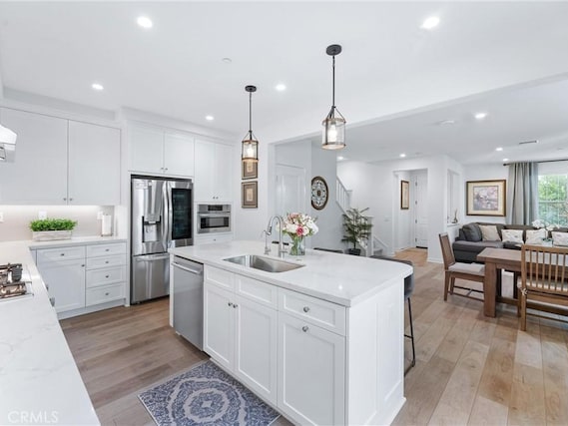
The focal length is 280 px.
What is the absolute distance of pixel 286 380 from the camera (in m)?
1.69

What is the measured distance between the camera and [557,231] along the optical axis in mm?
6121

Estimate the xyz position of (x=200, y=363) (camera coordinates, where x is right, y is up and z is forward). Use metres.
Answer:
(-0.73, -1.31, 2.38)

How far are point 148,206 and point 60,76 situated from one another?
1.71 metres

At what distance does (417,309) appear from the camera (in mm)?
3751

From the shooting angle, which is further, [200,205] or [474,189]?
[474,189]

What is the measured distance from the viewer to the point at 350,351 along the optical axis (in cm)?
142

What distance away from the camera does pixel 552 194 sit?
736 cm

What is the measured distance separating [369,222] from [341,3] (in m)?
5.60

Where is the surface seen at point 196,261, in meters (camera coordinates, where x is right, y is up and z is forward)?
(-0.80, -0.44, 2.49)

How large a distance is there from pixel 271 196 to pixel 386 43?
2.60 m

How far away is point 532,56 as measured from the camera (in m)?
2.23

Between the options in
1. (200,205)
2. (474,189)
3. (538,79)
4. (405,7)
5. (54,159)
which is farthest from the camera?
(474,189)

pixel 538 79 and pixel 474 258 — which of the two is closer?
pixel 538 79

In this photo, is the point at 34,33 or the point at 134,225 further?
the point at 134,225

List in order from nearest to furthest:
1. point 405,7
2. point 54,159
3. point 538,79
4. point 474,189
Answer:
point 405,7 < point 538,79 < point 54,159 < point 474,189

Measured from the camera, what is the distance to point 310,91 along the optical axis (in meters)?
3.13

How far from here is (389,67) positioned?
103 inches

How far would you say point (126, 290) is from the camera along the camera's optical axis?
3644mm

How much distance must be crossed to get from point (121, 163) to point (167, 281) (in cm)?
178

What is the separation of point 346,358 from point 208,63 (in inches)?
101

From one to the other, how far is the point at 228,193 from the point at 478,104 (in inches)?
147

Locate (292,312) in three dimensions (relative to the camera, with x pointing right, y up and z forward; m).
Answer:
(0.05, -0.59, 1.65)
